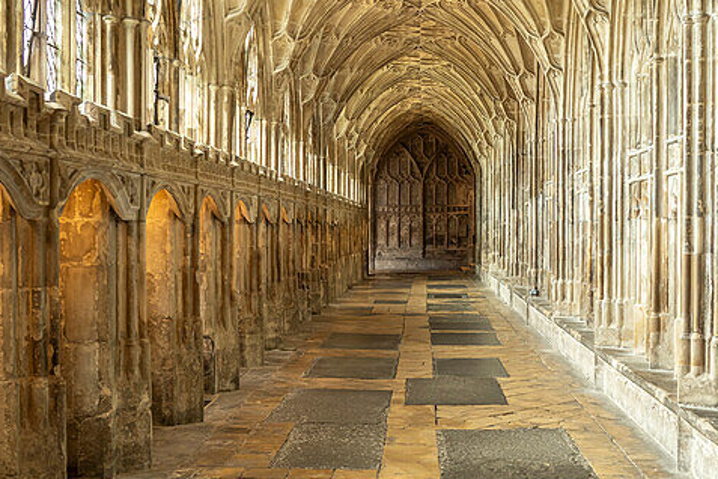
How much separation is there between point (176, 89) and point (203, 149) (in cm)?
119

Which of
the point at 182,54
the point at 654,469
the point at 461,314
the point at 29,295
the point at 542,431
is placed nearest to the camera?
the point at 29,295

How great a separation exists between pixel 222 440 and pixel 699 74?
20.3 ft

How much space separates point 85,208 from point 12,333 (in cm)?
223

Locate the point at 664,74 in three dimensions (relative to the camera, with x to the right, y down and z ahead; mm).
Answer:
(3724, -2006, 12832)

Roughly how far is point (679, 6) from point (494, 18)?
53.3 feet

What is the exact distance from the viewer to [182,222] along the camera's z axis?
40.4 feet

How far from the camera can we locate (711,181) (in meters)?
10.9

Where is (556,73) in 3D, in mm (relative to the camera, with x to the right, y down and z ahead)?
(4284, -3611, 22996)

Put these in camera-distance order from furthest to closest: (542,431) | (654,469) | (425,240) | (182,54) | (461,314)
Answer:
(425,240)
(461,314)
(182,54)
(542,431)
(654,469)

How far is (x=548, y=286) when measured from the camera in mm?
24465

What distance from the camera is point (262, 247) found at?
18.1 meters

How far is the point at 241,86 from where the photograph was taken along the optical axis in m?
17.6

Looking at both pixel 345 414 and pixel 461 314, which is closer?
pixel 345 414

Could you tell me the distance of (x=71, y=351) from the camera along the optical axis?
9.66 metres

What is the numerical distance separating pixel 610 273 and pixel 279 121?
29.4ft

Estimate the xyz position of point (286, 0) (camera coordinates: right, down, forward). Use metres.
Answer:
(-1.49, -4.97, 22.26)

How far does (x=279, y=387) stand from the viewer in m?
14.8

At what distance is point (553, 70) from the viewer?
23195mm

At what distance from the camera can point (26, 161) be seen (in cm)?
772

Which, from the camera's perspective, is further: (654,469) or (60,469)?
(654,469)

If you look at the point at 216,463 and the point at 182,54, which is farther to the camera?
the point at 182,54

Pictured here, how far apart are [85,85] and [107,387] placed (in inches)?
108
